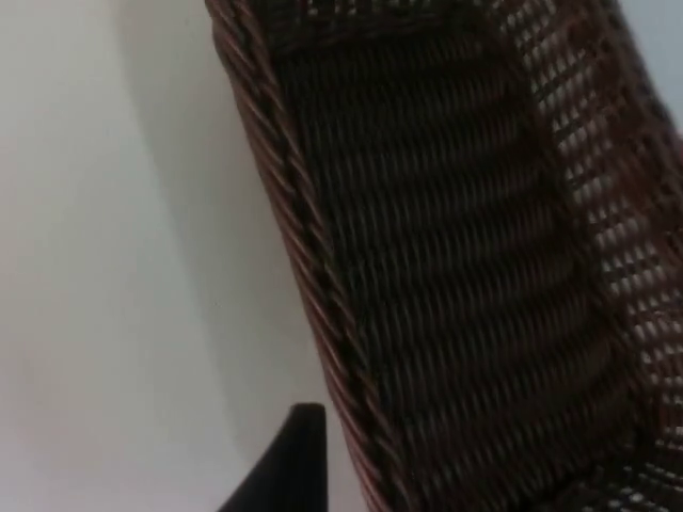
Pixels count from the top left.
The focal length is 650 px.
### In this picture, how far from the camera is the point at x=93, y=496?
roughly 9.5 in

### How far back from the lens is the point at x=479, y=205?
roughly 12.6 in

### How far away from the viewer does the point at x=228, y=450 sit?
roughly 10.3 in

### What's the depth to the point at x=301, y=380?
roughly 11.0 in

